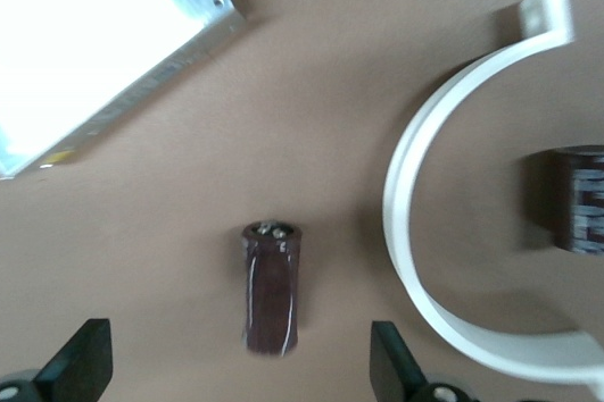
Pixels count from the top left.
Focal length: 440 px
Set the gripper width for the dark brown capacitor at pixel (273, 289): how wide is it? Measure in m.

approx. 0.025 m

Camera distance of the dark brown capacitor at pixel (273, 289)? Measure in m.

approx. 0.215 m

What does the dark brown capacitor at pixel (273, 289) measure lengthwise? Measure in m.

approx. 0.067 m

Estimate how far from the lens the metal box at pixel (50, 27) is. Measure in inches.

approx. 7.3 in

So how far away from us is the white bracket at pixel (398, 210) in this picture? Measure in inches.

approx. 8.0 in

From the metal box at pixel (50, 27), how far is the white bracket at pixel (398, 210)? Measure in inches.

approx. 6.8 in

